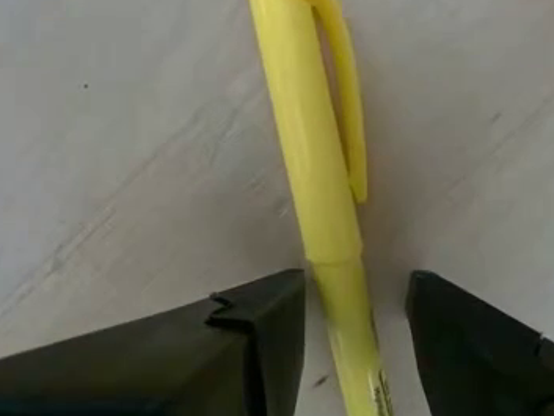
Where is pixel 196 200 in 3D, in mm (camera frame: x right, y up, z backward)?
(-16, 2, -102)

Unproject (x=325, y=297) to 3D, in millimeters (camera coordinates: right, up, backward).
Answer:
(10, -18, -100)

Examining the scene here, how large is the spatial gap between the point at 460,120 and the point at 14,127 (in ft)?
0.285

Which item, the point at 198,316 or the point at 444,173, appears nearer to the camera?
the point at 198,316

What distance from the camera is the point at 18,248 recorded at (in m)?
0.105

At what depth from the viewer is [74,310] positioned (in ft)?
0.350

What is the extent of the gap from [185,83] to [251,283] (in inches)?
1.58

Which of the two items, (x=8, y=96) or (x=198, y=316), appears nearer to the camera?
(x=198, y=316)

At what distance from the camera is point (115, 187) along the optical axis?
0.335 feet

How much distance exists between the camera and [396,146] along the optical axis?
0.098 m

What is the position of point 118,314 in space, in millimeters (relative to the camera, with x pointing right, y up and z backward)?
(-33, -22, -106)

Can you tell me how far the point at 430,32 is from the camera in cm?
9.4

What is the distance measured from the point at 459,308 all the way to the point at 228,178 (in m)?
0.049

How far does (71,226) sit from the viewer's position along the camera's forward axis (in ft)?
0.341

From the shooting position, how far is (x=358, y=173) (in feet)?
0.322

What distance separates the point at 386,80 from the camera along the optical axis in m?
0.096

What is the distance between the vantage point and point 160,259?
0.104 m

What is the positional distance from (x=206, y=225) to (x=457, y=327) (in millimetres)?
51

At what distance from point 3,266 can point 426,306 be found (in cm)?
8.4
